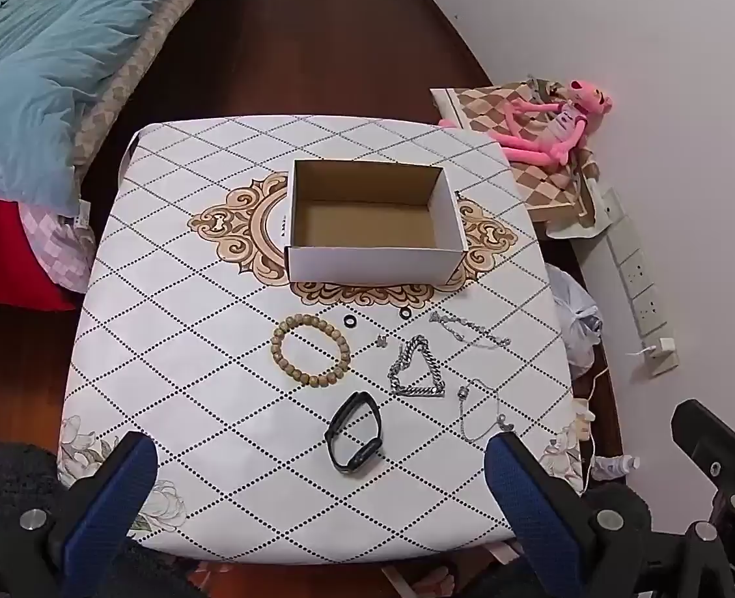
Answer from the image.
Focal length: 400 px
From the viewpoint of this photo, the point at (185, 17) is 155.4 cm away.
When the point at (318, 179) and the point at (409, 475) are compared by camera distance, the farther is the point at (318, 179).
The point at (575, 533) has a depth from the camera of 6.4 cm.
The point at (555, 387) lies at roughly 42.1 cm from the camera.
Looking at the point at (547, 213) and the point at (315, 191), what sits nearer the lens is the point at (315, 191).
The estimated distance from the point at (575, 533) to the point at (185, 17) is 235.0 cm.
